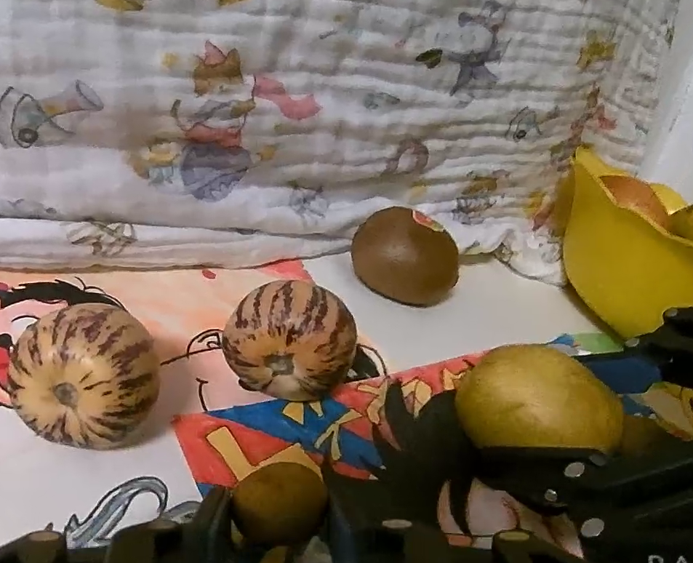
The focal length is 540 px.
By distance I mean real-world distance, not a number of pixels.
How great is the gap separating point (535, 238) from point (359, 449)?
0.288 m

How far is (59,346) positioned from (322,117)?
0.599ft

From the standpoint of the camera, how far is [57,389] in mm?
149

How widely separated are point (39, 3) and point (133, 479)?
0.189 m

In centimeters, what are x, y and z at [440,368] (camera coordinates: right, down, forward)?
(4.8, 4.3, 26.6)

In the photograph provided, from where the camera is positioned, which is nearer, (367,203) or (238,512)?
(238,512)

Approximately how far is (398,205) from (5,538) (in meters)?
0.295

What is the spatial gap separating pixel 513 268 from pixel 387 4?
9.20 inches

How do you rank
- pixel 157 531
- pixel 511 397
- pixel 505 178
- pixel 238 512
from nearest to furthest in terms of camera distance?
pixel 157 531, pixel 238 512, pixel 511 397, pixel 505 178

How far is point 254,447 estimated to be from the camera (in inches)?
7.69

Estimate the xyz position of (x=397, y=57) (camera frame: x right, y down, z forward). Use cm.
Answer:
(3.1, -12.5, 28.2)

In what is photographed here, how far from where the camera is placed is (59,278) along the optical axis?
0.763 ft

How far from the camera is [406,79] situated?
294 millimetres

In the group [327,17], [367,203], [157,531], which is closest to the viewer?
[157,531]

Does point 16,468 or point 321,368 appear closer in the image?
point 16,468

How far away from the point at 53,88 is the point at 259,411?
0.162 meters

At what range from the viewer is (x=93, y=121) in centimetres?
20.7

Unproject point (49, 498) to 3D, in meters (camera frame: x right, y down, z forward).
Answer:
(-0.097, 0.069, 0.146)

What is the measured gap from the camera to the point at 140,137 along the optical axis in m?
0.223

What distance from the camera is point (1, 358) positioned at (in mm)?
186

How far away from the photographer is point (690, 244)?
283 mm

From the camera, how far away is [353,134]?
0.297m

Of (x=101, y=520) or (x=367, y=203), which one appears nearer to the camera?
(x=101, y=520)
